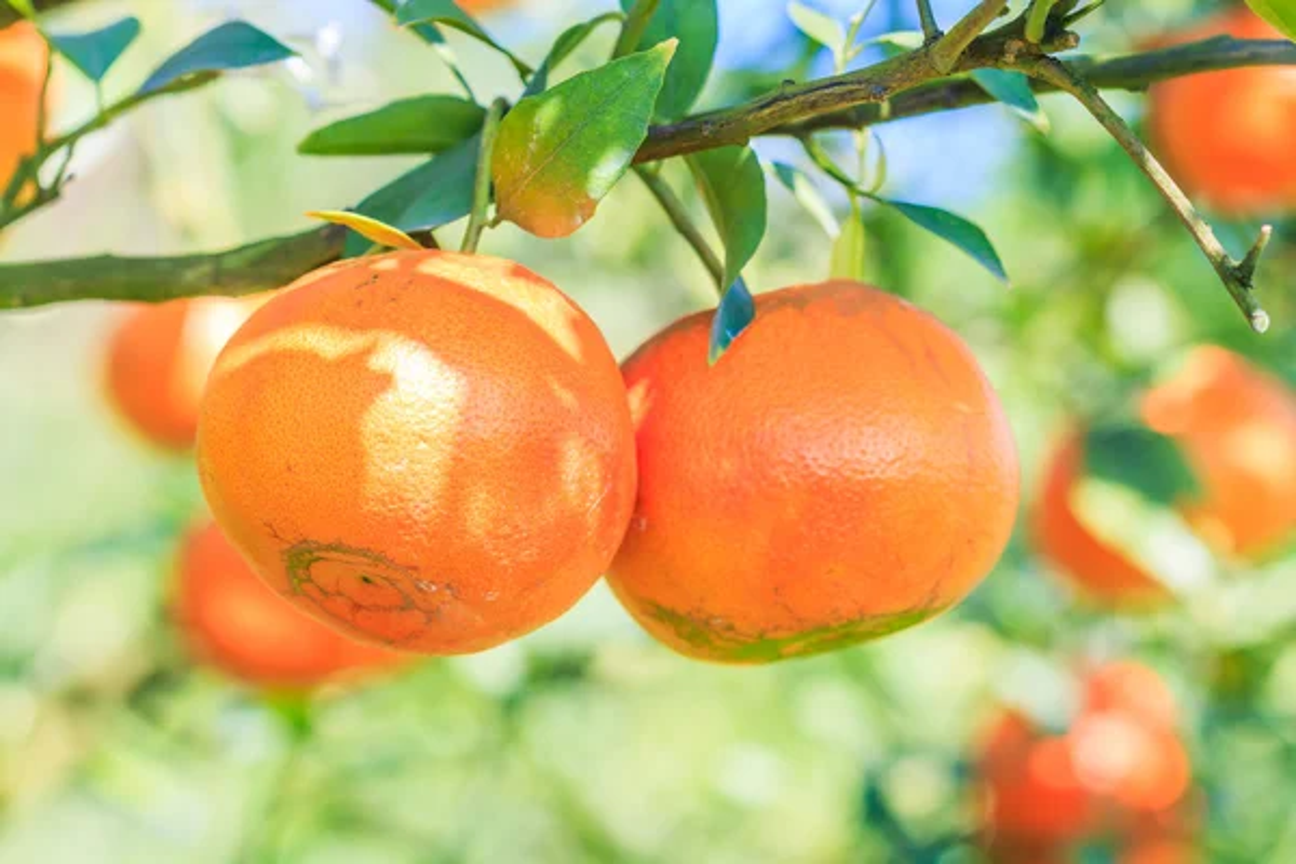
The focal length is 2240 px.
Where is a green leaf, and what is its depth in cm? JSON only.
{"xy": [575, 143], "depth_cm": 39.7}
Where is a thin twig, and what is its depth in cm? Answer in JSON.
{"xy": [1165, 186], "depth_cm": 35.6}
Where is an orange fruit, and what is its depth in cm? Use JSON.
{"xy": [420, 450], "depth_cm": 37.2}
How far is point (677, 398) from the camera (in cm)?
42.6
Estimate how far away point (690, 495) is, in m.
0.418
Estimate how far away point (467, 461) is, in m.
0.375
